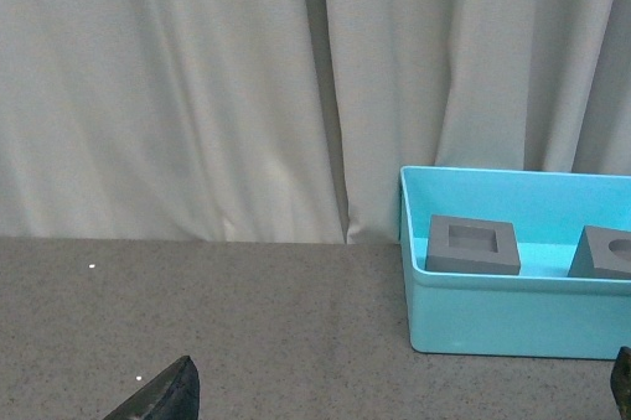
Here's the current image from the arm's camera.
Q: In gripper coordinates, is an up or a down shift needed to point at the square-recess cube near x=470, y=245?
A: Down.
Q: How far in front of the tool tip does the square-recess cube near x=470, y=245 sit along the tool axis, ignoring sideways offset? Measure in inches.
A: 15.1 inches.
